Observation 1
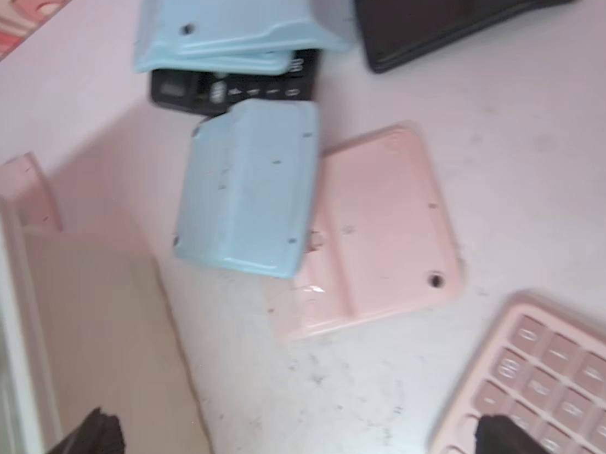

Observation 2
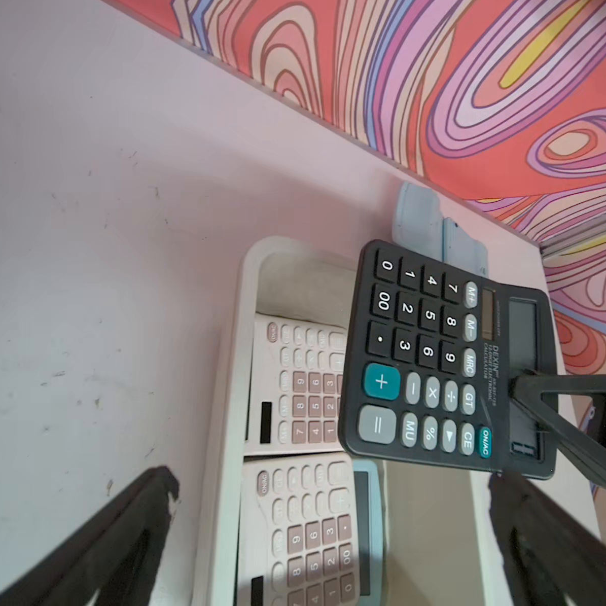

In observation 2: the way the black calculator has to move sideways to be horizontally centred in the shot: left.
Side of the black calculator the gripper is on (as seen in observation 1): right
